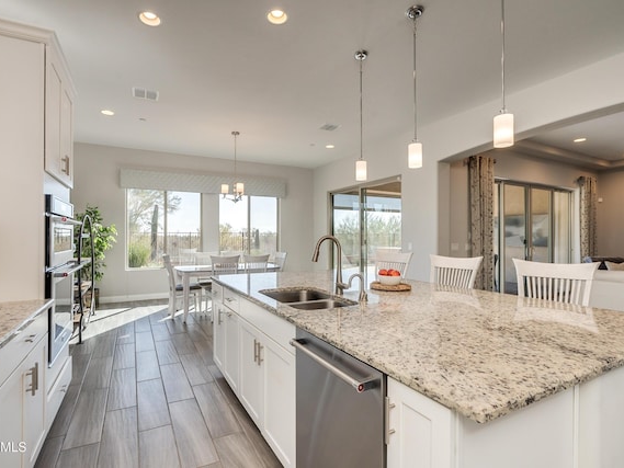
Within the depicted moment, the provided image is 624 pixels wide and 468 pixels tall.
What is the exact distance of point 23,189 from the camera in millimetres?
1765

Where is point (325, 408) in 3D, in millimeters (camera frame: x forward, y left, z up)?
(1278, -50, -689)

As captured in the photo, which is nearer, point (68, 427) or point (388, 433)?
point (388, 433)

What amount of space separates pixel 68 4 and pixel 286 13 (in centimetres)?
151

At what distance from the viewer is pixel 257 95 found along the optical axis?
3.67m

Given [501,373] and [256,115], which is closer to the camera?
[501,373]

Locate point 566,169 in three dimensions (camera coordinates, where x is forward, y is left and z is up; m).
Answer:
(6.91, -5.26, 1.35)

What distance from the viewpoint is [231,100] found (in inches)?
149

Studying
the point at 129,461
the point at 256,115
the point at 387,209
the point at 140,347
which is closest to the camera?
the point at 129,461

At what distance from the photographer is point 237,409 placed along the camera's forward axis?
235 centimetres

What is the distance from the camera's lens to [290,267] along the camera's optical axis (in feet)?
25.0

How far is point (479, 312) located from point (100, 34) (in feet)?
10.9

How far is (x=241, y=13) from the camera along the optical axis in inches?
90.8

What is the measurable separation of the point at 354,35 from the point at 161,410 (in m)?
3.23

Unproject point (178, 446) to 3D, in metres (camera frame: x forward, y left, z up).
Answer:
(1.93, 0.82, -1.29)

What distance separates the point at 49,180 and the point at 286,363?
184cm

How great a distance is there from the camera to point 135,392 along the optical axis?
101 inches

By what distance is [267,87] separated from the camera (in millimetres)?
3464

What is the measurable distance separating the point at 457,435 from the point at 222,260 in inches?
161

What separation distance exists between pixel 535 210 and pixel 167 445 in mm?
7287

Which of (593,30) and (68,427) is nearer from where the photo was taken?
(68,427)

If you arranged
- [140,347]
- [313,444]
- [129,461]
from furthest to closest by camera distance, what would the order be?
[140,347]
[129,461]
[313,444]

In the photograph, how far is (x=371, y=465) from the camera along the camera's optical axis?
104cm
